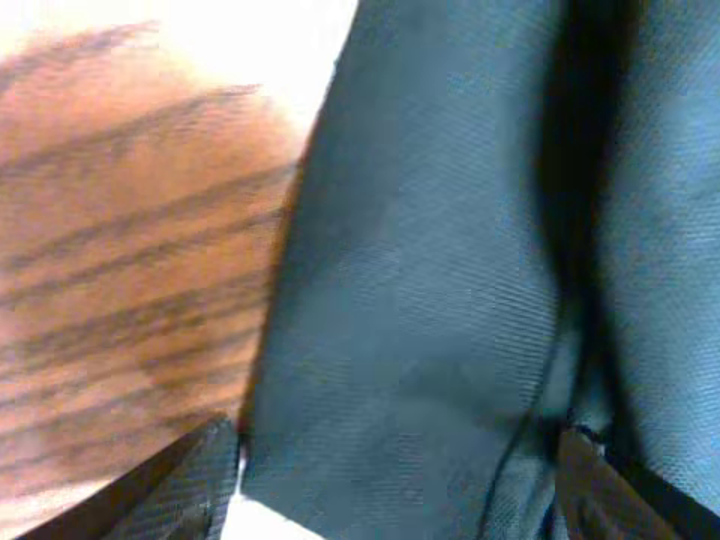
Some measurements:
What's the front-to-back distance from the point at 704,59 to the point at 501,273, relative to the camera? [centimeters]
2.6
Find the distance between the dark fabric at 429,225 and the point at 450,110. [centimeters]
2.1
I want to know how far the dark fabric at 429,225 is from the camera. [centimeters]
9.0
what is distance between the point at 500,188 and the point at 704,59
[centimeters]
3.7
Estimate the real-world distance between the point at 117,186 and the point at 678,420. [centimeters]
9.9
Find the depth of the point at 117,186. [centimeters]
8.5
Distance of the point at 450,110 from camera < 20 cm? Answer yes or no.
Yes.
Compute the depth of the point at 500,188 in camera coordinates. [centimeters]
9.0
